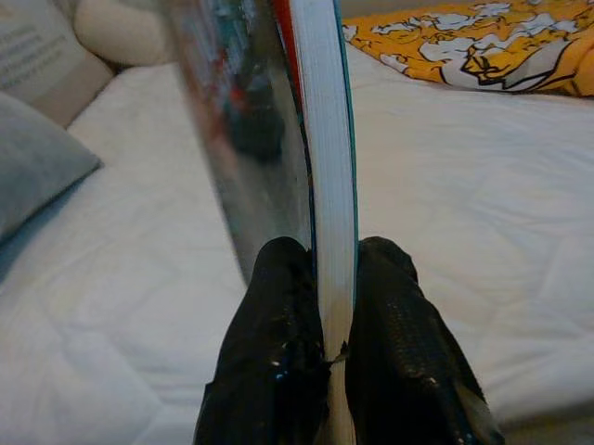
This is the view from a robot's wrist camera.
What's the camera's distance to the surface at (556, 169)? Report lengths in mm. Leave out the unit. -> 460
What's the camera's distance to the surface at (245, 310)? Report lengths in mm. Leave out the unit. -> 67
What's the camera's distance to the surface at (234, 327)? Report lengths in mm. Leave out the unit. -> 66
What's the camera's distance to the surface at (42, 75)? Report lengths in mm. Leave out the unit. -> 779
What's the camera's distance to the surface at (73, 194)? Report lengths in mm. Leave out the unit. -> 551
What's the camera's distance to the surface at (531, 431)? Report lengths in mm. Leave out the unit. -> 303
